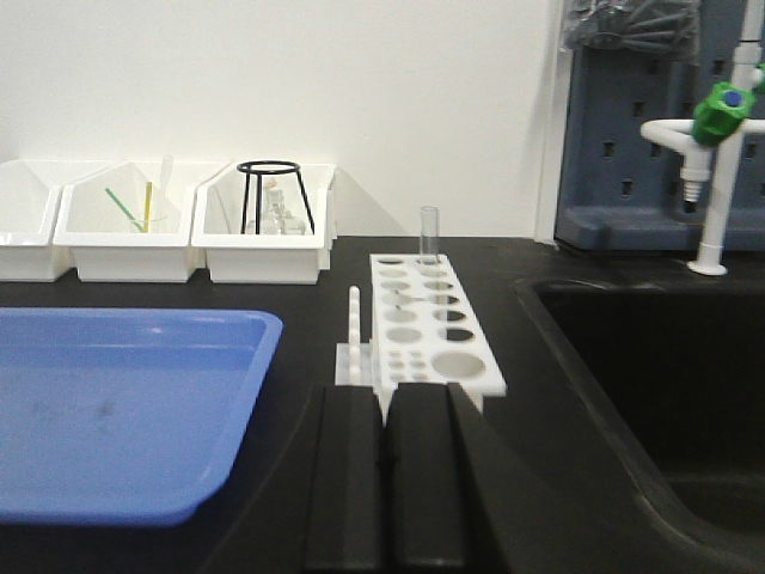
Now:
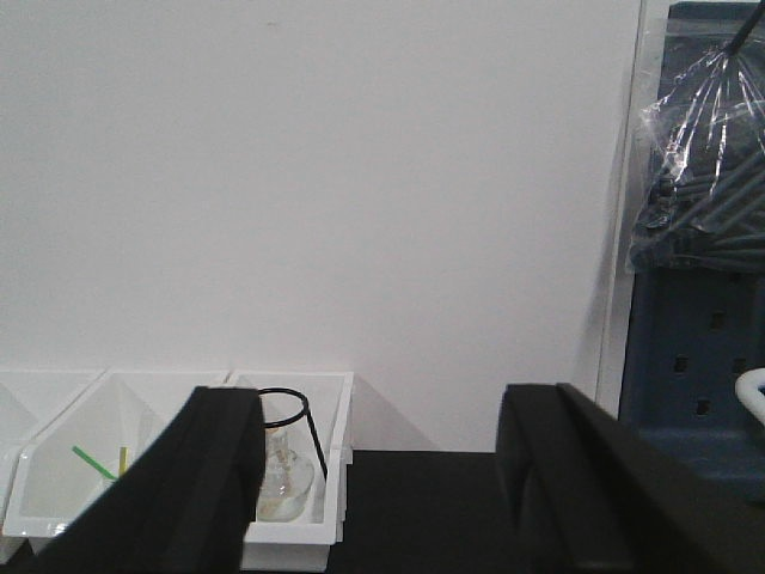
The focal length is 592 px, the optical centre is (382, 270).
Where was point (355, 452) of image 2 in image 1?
[340, 236]
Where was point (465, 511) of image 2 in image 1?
hidden
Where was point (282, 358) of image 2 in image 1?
[275, 152]
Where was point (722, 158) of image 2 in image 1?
out of view
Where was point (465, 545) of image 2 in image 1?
hidden
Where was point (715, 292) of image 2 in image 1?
[637, 82]
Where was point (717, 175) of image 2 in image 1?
out of view
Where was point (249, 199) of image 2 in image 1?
out of view
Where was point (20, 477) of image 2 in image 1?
[65, 205]
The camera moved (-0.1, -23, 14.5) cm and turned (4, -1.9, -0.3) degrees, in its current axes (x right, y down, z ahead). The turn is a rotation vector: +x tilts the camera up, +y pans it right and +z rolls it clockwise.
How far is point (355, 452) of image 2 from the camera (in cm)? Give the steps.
In image 1: (340, 236)
Lens distortion: small
Corrected for the turn = (340, 236) rotated by (-4, 1.9, 0.3) degrees = (360, 277)
Disparity in y = 277 - 452 = -175 px
Pixels from centre = 277 - 270 = 7 px
Depth = (focal length · move down - pixels from centre · move ahead) / disparity = (592 · (-23) - 7 · 14.5) / (-175) = (-13616 - 101.5) / (-175) = -13717.5 / (-175) = 78.4 cm
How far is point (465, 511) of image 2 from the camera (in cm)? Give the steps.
In image 1: hidden, so can't triangulate
Estimated depth ≈ 67.8 cm
